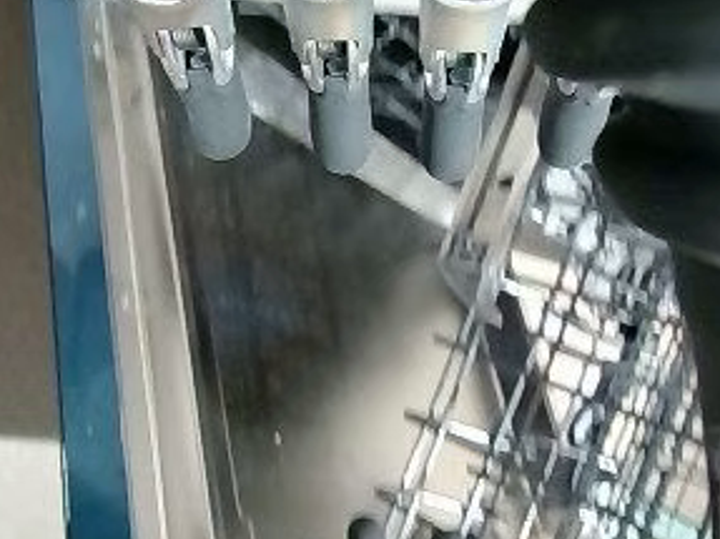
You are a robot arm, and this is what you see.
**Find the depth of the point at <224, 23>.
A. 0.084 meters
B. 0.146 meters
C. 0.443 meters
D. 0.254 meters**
B

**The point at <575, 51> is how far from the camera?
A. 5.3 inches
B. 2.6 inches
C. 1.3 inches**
B

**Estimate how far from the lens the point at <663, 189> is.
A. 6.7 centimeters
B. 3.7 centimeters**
A

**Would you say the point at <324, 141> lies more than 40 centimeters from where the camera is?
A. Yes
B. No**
B

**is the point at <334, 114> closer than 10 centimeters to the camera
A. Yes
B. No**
B

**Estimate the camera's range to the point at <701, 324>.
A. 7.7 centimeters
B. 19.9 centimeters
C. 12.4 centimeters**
A

